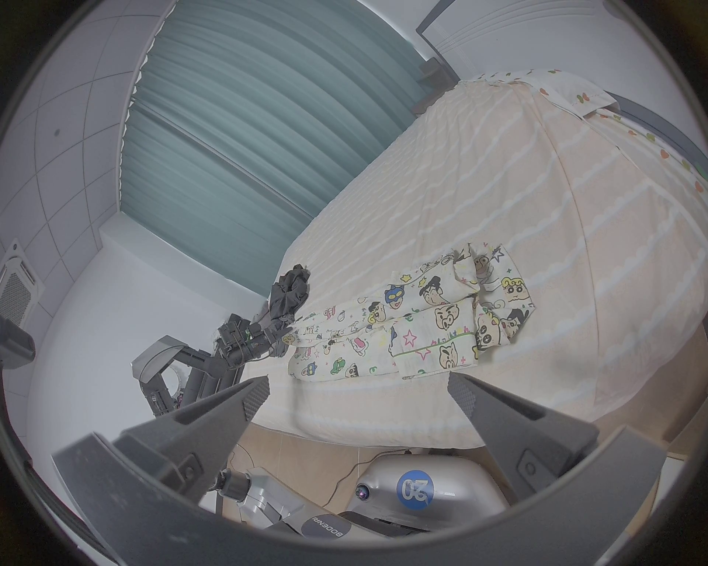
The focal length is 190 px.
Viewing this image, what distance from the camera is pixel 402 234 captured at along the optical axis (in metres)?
0.50

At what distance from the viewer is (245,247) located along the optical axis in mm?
2179

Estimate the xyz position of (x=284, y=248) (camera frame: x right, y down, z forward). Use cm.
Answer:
(-83.6, -42.2, 220.8)

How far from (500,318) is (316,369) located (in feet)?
1.45

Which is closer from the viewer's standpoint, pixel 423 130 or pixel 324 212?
pixel 423 130

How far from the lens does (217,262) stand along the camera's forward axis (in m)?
2.35

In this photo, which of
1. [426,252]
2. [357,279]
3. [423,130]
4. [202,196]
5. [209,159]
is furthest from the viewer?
[202,196]

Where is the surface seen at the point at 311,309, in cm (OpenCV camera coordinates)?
(-16.0, 10.0, 70.8)

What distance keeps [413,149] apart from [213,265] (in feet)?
9.34

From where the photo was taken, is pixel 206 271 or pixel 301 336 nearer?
pixel 301 336

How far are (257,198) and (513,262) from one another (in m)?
2.08

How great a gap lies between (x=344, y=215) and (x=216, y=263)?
7.651 feet

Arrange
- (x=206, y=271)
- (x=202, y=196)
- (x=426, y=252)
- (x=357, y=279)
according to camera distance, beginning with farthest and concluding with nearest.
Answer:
(x=206, y=271) → (x=202, y=196) → (x=357, y=279) → (x=426, y=252)

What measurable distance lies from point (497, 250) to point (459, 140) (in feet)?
1.27

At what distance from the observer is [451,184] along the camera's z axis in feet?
1.39

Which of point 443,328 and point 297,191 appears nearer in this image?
point 443,328

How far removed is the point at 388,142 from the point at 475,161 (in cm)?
134.4

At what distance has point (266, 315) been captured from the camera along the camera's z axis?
1045 millimetres

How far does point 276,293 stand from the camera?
885mm

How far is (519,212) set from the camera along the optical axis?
0.828ft

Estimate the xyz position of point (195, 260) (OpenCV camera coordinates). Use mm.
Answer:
(-2308, -328, 2286)

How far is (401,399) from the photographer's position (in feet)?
0.92

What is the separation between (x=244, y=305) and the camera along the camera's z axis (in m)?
2.61
